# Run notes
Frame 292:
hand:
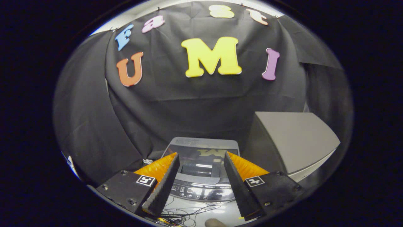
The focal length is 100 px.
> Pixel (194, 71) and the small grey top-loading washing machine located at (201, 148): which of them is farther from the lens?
That would be pixel (194, 71).
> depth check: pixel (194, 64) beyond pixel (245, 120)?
Nope.
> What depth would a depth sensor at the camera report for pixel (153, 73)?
About 23.7 inches from the camera.
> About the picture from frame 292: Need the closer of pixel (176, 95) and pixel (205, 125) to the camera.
Pixel (176, 95).
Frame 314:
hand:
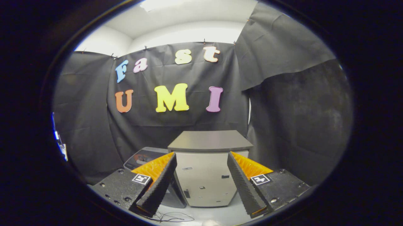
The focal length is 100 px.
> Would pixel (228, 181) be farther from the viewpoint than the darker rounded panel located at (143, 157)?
Nope.
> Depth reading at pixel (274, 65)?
16.6 inches, roughly.
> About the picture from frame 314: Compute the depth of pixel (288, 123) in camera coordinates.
Close to 17.4 inches.
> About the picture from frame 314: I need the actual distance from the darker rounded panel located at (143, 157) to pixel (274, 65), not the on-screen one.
It's about 44.6 inches.
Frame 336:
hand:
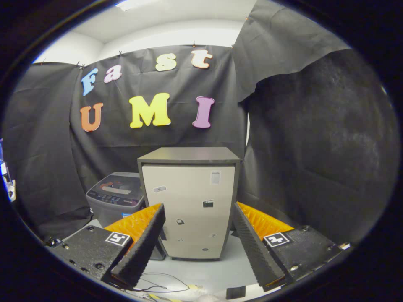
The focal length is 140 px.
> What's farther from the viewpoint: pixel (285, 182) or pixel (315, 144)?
pixel (285, 182)
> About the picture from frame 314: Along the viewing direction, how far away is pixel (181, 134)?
It's 22.3 inches away.
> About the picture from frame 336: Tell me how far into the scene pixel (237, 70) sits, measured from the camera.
Roughly 35.5 inches from the viewpoint.
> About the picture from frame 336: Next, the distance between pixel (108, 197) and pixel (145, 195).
Straight line: 10.2 inches.
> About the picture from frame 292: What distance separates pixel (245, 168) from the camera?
Estimated at 3.8 inches.
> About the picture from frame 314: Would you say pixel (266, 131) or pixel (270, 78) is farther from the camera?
Pixel (266, 131) is the more distant one.
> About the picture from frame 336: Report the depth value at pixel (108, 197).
About 20.8 inches from the camera.
